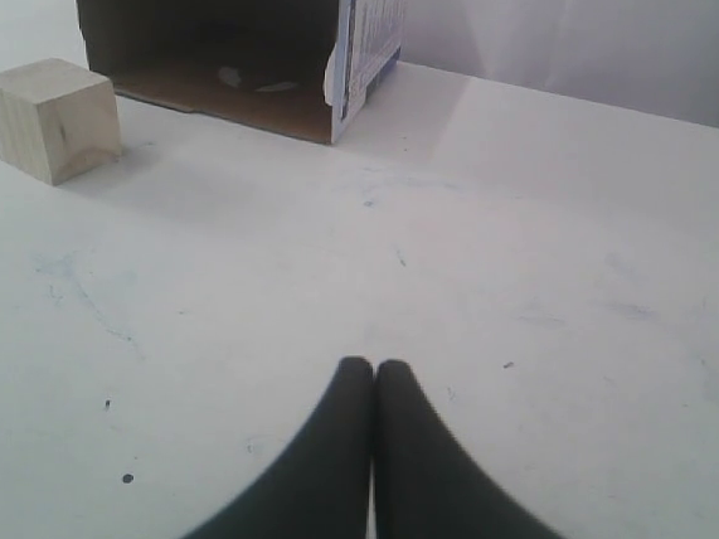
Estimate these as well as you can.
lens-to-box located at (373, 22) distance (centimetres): 55.3
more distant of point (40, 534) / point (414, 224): point (414, 224)
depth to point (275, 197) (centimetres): 46.5
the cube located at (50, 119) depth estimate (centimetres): 42.3
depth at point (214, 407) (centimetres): 30.9
